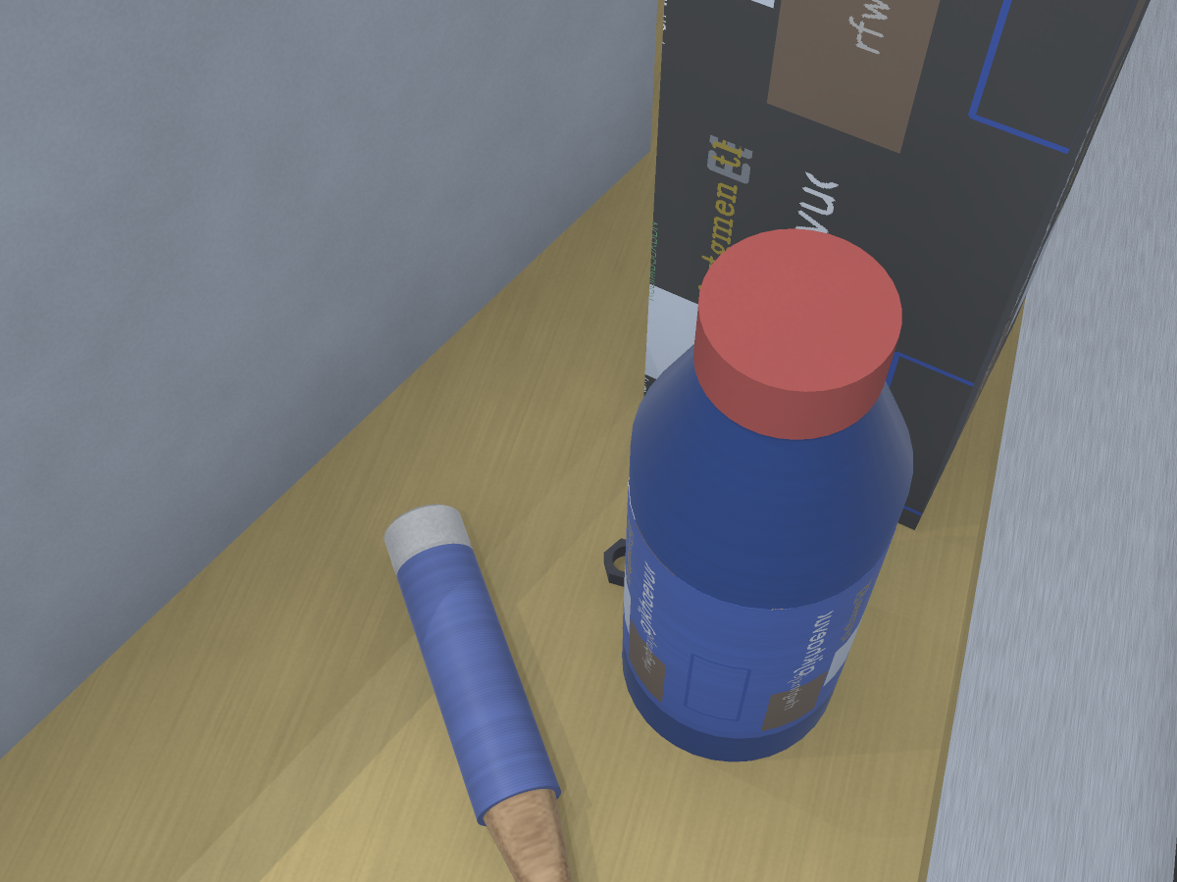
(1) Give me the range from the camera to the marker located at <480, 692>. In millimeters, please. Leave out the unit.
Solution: 300
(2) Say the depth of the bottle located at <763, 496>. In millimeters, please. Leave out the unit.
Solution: 224
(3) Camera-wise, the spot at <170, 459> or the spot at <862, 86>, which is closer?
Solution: spot at <862, 86>
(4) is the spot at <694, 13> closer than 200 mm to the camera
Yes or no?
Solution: No
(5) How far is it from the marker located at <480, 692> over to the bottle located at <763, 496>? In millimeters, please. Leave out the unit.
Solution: 101
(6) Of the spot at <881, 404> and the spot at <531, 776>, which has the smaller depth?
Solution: spot at <881, 404>
